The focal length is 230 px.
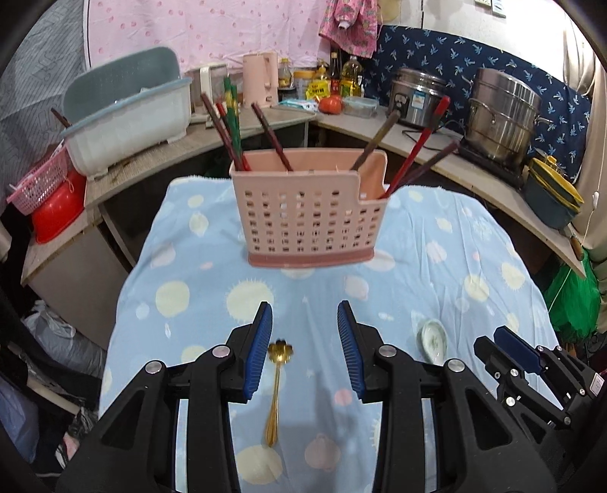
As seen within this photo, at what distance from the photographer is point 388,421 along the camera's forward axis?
46 mm

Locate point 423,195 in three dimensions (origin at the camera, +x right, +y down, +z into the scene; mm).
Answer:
(256, -109, 447)

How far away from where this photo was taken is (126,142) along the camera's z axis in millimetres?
435

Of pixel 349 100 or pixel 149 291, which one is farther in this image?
pixel 349 100

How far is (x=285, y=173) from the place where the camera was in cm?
22.6

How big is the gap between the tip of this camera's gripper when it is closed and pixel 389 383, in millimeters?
74

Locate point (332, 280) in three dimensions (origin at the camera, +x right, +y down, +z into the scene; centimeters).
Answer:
(3.8, 4.5, 31.1)

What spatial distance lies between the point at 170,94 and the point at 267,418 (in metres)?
0.705

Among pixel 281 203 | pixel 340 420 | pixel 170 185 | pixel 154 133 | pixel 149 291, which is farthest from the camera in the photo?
pixel 154 133

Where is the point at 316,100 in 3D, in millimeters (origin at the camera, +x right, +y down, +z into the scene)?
(52, -632, 874)

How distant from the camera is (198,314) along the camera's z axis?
0.263 metres

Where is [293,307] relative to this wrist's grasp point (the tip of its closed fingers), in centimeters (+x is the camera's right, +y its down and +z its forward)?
(-1.3, 4.1, 15.1)

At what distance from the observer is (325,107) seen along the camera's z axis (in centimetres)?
83.7

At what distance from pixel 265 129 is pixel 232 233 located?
18.0 cm

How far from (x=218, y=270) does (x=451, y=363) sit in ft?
1.002

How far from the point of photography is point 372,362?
0.239ft

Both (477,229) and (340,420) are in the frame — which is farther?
(477,229)

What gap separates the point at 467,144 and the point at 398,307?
0.737 meters

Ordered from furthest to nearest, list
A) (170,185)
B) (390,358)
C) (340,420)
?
(170,185) > (340,420) > (390,358)

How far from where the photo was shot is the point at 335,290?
299mm

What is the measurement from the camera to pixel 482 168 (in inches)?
23.88

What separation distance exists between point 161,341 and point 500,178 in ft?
3.256

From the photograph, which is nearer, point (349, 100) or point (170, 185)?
point (170, 185)

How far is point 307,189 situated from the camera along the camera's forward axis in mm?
240

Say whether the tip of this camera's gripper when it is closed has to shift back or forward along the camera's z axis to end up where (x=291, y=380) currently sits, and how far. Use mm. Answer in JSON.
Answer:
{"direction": "forward", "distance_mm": 87}

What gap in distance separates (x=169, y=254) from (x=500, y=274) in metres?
0.563

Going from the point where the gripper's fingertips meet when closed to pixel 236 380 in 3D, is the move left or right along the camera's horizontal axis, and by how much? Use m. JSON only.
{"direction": "left", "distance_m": 0.022}
